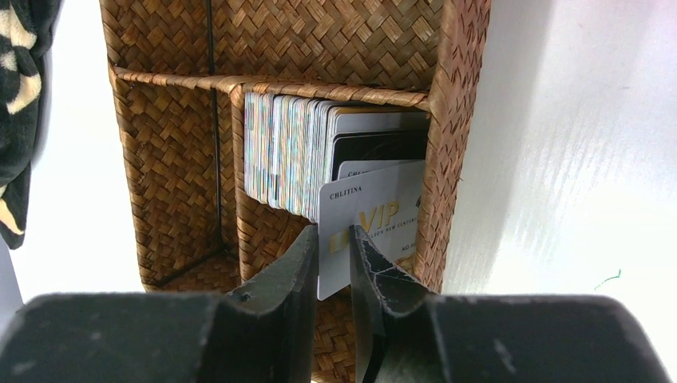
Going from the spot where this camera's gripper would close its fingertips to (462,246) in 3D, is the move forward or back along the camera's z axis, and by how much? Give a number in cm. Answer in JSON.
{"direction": "forward", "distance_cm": 6.1}

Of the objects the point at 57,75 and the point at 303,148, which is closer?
the point at 303,148

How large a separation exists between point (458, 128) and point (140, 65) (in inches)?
7.57

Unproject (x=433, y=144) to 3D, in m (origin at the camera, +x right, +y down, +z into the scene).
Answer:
(0.035, -0.017, 0.123)

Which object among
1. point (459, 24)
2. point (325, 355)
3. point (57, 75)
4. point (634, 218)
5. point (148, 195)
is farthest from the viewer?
point (57, 75)

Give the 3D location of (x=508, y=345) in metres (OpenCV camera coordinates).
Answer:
(0.015, 0.014, 0.030)

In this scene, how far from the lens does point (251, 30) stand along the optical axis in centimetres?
23.6

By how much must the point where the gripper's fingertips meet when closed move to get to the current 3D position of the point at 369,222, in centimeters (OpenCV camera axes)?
(1.6, -0.4, 0.4)

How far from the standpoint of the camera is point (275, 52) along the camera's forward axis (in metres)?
0.233

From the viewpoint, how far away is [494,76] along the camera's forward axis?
0.589ft

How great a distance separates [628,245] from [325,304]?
7.09 inches

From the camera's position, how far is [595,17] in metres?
0.155

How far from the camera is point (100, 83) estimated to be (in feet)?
1.080

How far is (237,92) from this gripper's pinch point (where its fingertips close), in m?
0.077

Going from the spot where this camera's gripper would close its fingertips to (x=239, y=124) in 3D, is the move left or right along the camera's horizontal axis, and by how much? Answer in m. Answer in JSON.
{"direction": "left", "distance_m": 0.045}

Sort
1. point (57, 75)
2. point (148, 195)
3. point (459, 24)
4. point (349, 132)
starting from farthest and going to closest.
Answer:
point (57, 75), point (148, 195), point (349, 132), point (459, 24)

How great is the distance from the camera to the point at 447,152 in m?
0.142

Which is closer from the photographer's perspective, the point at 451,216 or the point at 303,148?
the point at 303,148

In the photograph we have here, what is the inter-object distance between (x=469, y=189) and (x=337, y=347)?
0.124 metres

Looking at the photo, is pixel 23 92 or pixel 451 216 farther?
pixel 23 92

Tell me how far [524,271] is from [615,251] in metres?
0.044

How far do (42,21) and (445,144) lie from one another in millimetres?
401

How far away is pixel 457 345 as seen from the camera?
0.031 meters

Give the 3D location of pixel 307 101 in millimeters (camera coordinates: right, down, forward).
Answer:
(-12, -38, 145)

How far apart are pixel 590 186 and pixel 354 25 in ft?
0.509

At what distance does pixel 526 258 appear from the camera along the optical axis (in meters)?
0.196

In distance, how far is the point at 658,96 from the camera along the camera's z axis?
0.152 meters
